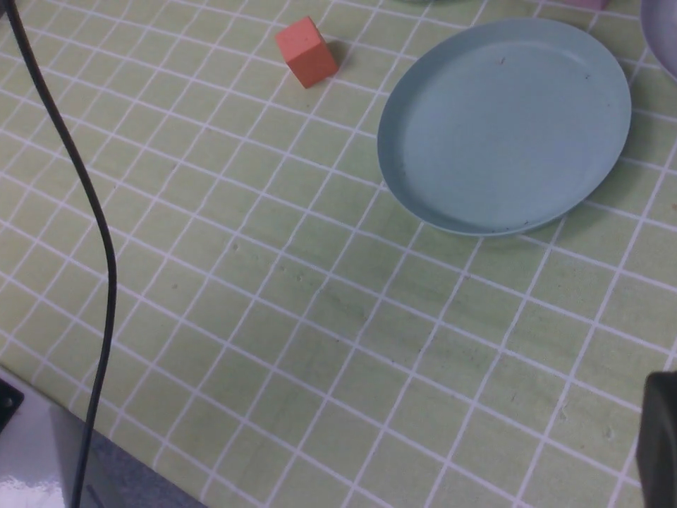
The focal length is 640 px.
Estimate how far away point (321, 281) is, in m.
0.476
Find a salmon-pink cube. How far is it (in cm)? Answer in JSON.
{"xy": [309, 61], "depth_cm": 53.7}
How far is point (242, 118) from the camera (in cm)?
56.7
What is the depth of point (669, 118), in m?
0.448
